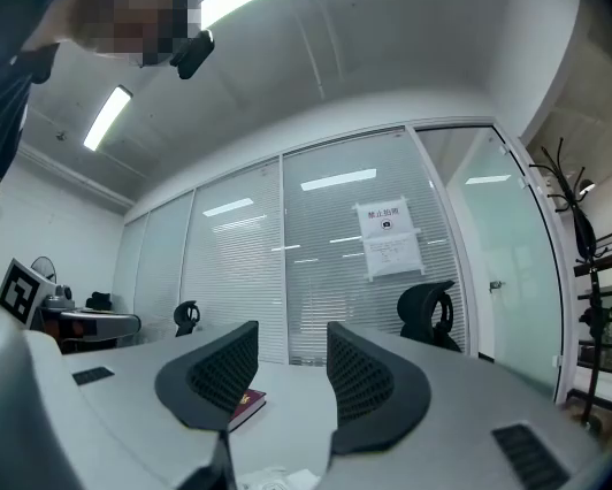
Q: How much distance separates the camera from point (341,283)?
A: Roughly 1.00m
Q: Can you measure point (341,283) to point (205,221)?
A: Roughly 1.33m
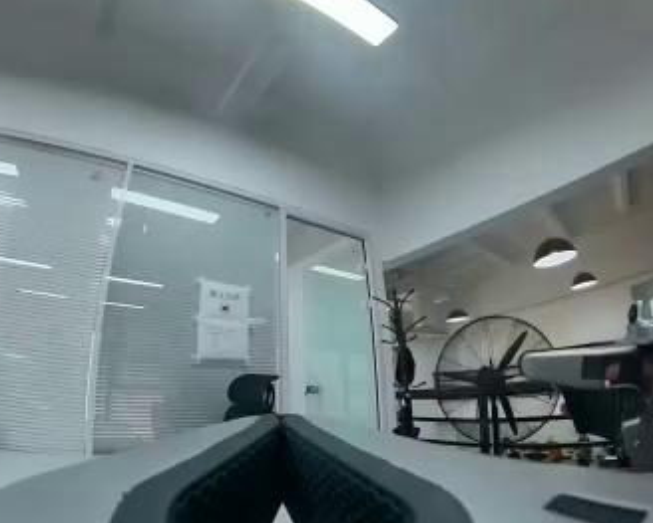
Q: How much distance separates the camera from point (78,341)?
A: Roughly 1.09m
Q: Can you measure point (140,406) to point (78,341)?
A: Roughly 0.44m
